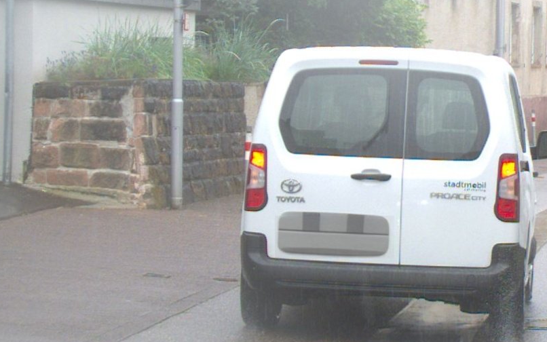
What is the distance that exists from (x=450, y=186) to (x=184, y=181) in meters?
12.8

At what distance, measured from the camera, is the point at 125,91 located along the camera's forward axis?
2639 cm

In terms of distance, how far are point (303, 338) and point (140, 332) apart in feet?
3.38

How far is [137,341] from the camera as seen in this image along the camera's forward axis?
45.4ft

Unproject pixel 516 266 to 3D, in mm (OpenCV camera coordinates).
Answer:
(1437, 562, 13772)

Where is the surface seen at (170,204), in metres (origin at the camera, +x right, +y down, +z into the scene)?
(-1.14, 0.37, 25.92)

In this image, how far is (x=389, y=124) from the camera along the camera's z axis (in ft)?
45.3

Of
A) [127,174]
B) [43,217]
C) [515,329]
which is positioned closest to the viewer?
[515,329]

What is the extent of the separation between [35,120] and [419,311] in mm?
13450

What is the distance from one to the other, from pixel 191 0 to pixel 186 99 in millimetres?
5128

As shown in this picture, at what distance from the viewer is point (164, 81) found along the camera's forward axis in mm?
26237

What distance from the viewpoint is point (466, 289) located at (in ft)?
45.0

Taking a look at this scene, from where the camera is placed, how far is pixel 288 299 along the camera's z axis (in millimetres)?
13848

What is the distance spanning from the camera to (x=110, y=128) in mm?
26343

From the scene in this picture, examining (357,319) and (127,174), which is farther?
(127,174)

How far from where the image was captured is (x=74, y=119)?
26.5 m

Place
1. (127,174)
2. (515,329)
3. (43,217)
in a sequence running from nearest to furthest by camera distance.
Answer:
1. (515,329)
2. (43,217)
3. (127,174)

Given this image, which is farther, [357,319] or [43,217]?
[43,217]

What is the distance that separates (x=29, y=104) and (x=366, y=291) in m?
13.3

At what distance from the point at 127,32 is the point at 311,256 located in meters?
14.2

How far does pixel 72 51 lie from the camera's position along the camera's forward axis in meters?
27.2

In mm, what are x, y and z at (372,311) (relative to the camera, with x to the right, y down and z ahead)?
(585, 827, 13803)
